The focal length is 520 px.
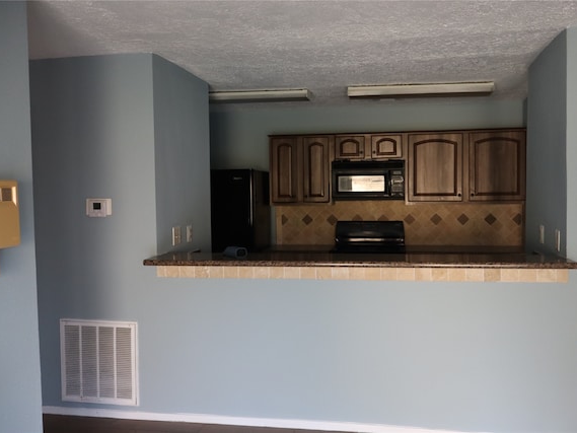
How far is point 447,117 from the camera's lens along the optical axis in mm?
5105

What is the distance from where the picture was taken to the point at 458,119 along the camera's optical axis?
5.09 m

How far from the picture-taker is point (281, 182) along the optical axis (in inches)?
204

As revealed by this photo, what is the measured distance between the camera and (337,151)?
5054 mm

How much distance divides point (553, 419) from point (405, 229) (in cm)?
265

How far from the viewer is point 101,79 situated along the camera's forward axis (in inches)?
133

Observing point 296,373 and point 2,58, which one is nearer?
point 2,58

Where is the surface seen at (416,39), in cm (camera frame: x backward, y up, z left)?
(-299, 103, -74)

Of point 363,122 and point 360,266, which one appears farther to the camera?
point 363,122

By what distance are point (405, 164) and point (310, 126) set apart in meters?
1.07

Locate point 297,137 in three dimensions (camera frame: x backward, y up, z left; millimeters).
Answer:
(-5124, 783, -91)

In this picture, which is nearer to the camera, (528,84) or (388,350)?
(388,350)

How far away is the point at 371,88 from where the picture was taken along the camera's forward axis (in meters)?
4.26

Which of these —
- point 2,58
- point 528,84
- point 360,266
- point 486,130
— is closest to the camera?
point 2,58

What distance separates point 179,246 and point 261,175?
5.48 feet

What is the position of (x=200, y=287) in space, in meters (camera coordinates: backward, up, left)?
(-3.23, -0.44, 0.55)

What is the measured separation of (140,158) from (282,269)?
1.17m

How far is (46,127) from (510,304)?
10.2ft

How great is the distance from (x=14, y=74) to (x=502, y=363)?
2.90m

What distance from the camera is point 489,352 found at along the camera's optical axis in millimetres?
2957

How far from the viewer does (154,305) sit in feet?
10.9

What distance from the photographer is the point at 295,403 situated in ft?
10.4

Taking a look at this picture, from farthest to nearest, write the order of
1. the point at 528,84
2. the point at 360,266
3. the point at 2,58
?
the point at 528,84, the point at 360,266, the point at 2,58
